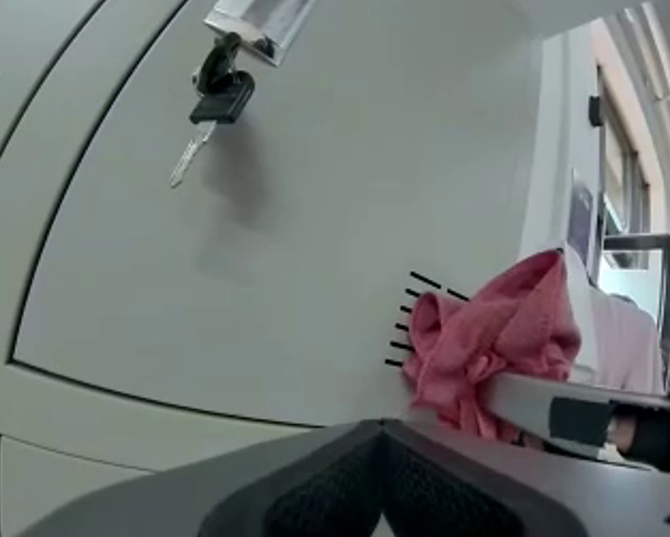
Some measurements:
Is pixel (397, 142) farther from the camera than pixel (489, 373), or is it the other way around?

pixel (397, 142)

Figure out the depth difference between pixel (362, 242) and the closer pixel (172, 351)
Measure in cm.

around 4.7 cm

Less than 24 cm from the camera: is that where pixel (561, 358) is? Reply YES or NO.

YES

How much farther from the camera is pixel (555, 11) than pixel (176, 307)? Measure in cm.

around 65.6 cm

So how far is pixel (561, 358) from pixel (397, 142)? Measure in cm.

around 16.8 cm

